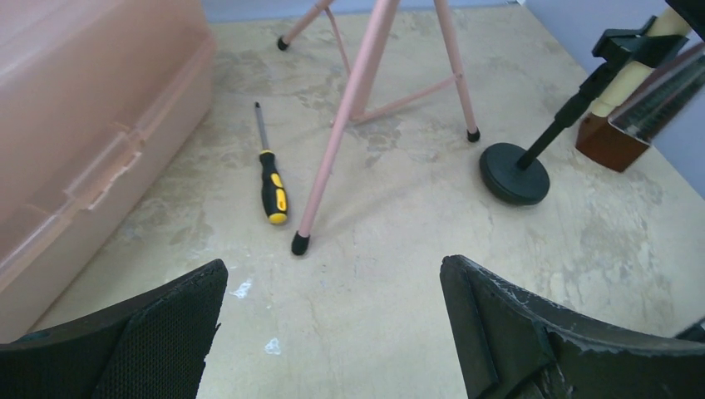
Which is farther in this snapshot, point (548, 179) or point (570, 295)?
point (548, 179)

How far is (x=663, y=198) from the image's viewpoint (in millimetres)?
608

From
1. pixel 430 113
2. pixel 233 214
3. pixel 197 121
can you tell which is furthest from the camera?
pixel 430 113

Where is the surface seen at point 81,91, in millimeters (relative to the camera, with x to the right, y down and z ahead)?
(-213, -86, 273)

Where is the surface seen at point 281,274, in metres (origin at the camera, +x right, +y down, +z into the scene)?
(-0.087, 0.082, 0.407)

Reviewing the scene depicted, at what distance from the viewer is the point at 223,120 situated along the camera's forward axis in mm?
496

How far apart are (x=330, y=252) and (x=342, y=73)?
1.043ft

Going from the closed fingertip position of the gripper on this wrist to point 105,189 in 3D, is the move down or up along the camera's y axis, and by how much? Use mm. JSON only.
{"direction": "up", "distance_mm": 37}

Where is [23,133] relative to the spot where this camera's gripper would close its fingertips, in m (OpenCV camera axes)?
(-0.222, -0.073, 0.094)

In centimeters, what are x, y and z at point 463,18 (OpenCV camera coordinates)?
(22.6, -39.3, 75.7)

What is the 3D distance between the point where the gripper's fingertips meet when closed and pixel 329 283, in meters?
0.28

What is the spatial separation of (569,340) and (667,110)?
0.66 meters

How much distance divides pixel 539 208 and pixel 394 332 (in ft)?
0.99

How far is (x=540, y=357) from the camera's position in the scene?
7.5 centimetres

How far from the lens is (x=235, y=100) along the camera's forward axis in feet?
1.70

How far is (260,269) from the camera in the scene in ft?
1.33

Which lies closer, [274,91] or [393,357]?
[393,357]

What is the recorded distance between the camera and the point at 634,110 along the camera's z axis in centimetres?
55.3

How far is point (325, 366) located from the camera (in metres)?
0.37

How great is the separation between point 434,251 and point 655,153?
0.53m

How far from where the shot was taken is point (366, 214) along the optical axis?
1.539ft

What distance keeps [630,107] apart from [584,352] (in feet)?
2.08

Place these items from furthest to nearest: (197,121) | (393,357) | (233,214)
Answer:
(197,121)
(233,214)
(393,357)

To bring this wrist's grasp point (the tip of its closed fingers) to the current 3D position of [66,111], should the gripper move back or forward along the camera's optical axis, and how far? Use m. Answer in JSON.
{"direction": "forward", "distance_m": 0.118}

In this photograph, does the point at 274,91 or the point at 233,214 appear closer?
the point at 233,214

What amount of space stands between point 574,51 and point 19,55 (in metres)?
0.94

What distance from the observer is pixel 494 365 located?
3.89 inches
